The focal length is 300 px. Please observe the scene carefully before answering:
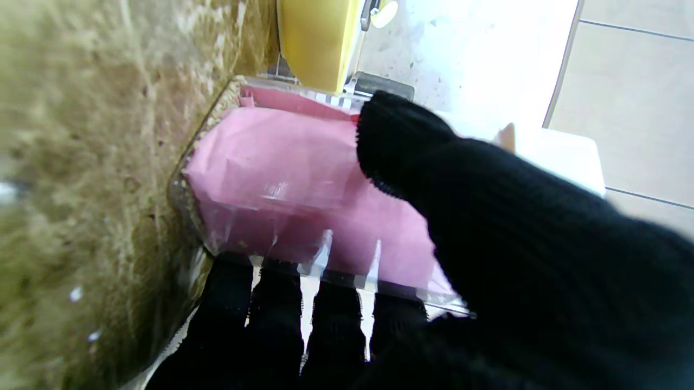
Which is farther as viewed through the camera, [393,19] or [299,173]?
[393,19]

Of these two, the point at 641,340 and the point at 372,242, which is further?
the point at 372,242

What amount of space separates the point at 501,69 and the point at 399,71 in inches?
6.48

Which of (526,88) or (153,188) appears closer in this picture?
(153,188)

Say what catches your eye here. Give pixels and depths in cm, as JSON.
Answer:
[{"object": "pink container", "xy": [293, 190], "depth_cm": 8.5}]

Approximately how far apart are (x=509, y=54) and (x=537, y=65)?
0.152 feet

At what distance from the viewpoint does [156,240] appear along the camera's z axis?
0.090m

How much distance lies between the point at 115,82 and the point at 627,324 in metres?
0.098

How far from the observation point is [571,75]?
46.0 cm

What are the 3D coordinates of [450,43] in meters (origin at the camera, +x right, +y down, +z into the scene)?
(0.186, -0.247, 0.485)

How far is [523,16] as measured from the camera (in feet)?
1.528

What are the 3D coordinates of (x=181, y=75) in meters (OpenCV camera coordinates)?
(-0.045, -0.034, 0.085)

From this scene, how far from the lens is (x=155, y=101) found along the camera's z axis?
0.077 meters

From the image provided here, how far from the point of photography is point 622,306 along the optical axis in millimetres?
37

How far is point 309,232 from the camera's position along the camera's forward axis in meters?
0.089

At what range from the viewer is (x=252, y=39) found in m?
0.127

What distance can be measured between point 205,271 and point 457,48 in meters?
0.517

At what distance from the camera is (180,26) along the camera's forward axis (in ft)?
0.261
